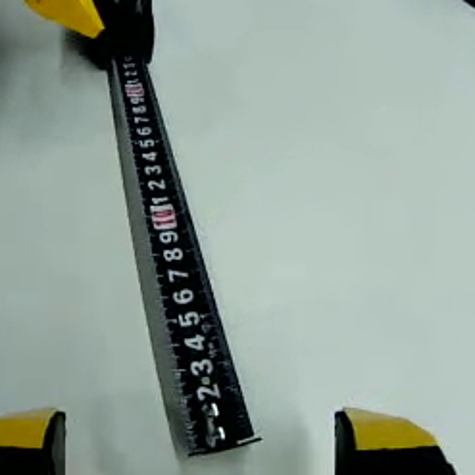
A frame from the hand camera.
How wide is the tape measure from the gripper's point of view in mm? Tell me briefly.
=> Looks like 27 millimeters.
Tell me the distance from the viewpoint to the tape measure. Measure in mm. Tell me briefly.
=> 131 millimeters or so.
